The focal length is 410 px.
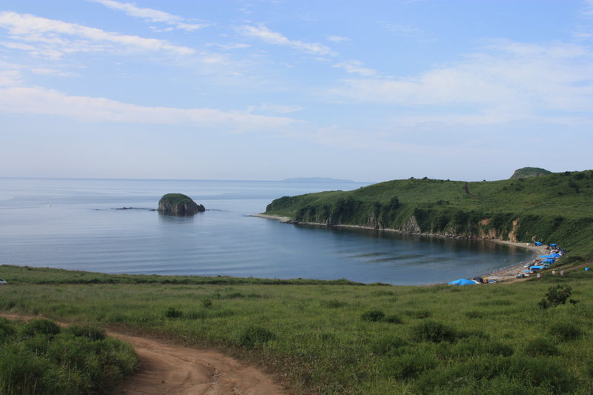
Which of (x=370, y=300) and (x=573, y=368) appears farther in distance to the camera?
(x=370, y=300)

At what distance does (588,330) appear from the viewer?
40.7 feet

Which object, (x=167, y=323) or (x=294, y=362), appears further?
(x=167, y=323)

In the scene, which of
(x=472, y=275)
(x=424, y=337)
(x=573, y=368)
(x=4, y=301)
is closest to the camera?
(x=573, y=368)

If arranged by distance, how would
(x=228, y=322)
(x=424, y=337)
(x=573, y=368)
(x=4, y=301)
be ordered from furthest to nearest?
1. (x=4, y=301)
2. (x=228, y=322)
3. (x=424, y=337)
4. (x=573, y=368)

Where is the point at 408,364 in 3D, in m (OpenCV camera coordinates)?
(2.56, 3.82, 9.41)

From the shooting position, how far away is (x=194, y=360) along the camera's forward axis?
1132cm

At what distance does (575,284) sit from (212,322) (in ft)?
83.1

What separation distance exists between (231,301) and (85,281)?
25.4 meters

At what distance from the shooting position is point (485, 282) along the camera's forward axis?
4888 centimetres

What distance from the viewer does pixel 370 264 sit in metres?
77.7

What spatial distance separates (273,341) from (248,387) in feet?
9.00

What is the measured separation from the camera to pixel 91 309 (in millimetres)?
17984

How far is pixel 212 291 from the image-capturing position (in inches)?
1158

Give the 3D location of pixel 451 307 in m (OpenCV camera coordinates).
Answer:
(6.90, 4.87, 18.22)

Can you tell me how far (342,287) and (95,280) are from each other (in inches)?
961

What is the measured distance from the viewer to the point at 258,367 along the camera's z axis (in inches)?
421

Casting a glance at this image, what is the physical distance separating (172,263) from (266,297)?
55450 millimetres

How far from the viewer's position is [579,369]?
9.20m

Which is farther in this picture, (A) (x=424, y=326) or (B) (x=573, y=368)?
(A) (x=424, y=326)

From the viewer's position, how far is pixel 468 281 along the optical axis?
155 feet

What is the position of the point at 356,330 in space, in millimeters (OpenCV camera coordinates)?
(1949, 4334, 13398)

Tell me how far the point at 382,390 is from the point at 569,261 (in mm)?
63055
